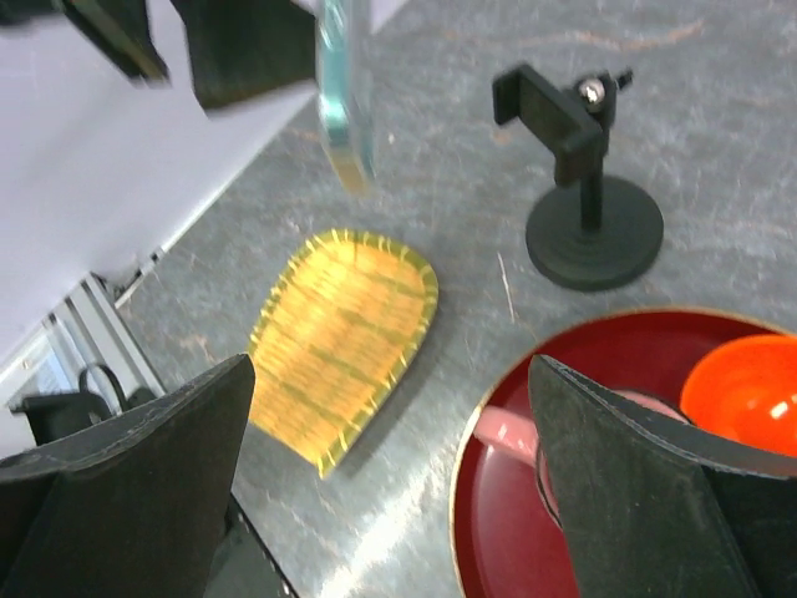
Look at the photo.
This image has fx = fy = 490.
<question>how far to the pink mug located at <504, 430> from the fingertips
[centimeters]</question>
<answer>16 centimeters, roughly.</answer>
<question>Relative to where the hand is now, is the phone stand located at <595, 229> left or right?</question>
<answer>Right, as far as I can tell.</answer>
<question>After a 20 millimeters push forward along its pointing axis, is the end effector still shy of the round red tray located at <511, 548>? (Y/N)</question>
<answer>N</answer>
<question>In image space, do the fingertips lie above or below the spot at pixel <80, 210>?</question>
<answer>The fingertips appear below the spot at pixel <80, 210> in the image.</answer>
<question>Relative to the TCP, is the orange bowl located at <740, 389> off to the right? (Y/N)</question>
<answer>Y</answer>
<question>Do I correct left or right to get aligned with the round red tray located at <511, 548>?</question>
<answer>Right, I think.</answer>
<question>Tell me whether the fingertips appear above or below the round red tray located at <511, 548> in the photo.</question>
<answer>In the photo, the fingertips are above the round red tray located at <511, 548>.</answer>
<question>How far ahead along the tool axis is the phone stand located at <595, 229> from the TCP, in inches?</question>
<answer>9 inches forward.</answer>
